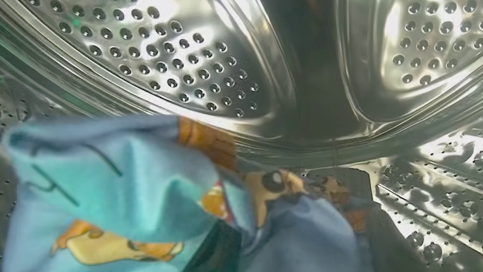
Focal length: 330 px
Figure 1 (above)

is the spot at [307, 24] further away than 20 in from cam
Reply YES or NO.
NO
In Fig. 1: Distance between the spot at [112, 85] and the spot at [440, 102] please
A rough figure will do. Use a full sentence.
From the spot at [112, 85] to the spot at [440, 102] it is 11 in.
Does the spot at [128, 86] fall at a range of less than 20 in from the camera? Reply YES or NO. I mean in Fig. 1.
YES
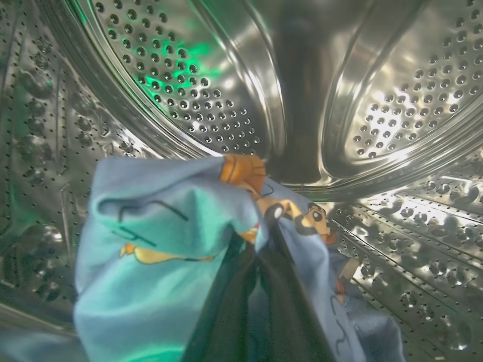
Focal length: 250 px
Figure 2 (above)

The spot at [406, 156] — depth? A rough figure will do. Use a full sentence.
The spot at [406, 156] appears at a camera distance of 11 in.
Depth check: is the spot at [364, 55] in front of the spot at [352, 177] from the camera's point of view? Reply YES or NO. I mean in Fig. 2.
YES
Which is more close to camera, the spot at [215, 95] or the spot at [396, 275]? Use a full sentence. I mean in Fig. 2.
Comparing the spot at [215, 95] and the spot at [396, 275], the smaller distance from the camera belongs to the spot at [396, 275].
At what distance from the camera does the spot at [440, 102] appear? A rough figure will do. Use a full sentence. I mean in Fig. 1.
From where the picture was taken, the spot at [440, 102] is about 10 in away.
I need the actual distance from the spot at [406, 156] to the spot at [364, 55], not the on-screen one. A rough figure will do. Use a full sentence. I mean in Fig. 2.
distance from the spot at [406, 156] to the spot at [364, 55] is roughly 5 in
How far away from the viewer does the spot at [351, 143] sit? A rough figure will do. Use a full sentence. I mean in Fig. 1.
The estimated depth of the spot at [351, 143] from the camera is 12 in.
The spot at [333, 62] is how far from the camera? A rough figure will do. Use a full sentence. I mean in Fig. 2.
The photo places the spot at [333, 62] at a depth of 9 in.
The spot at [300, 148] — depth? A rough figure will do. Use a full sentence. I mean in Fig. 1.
The distance from the camera to the spot at [300, 148] comes out to 12 in.
